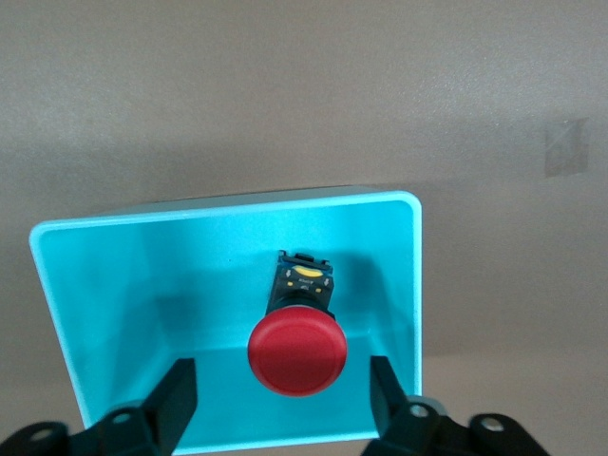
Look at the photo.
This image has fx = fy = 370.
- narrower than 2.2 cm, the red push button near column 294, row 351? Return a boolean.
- false
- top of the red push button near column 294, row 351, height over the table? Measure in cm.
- ~7.8 cm
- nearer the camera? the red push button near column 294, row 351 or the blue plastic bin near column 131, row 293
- the red push button
